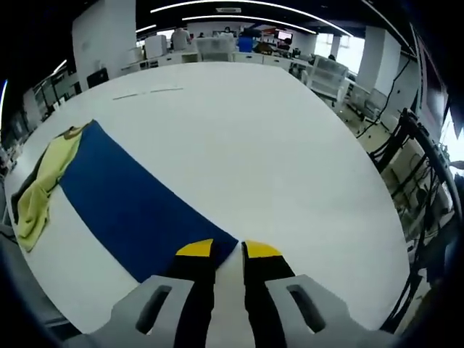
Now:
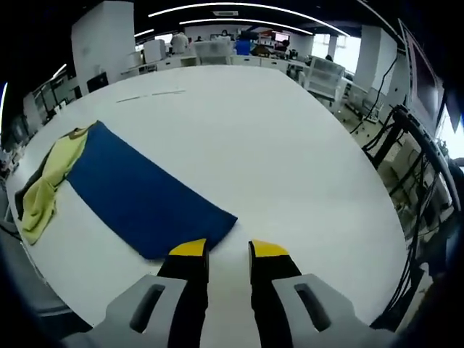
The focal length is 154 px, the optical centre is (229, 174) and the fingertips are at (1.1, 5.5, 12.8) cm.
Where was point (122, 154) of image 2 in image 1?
[114, 156]
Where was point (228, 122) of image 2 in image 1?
[226, 122]
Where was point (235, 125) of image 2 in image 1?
[235, 125]
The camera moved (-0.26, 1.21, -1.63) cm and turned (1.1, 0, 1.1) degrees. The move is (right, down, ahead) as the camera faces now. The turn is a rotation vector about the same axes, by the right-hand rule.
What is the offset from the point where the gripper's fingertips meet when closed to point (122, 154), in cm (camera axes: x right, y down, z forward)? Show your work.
In image 1: (114, 156)
Lens distortion: too large to triangulate
Depth by eye: about 20.4 cm
Right of the camera: about -17.5 cm
Down from the camera: about -3.3 cm
Offset = (right, down, depth) - fingertips = (-17.5, -3.3, 20.4) - (1.1, 5.5, 12.8) = (-18.6, -8.8, 7.6) cm
Between the fingers? no
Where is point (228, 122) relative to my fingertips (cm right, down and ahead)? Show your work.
In image 1: (226, 122)
Lens distortion: small
Without the rotation = (226, 122) rotated by (-1.1, 0, -1.1) degrees = (225, 125)
Shift in x = 225 - 228 = -3 px, too small to triangulate
Depth by eye: about 26.8 cm
Right of the camera: about -0.3 cm
Down from the camera: about -9.5 cm
Offset = (right, down, depth) - fingertips = (-0.3, -9.5, 26.8) - (1.1, 5.5, 12.8) = (-1.4, -15.0, 14.0) cm
Between the fingers? no
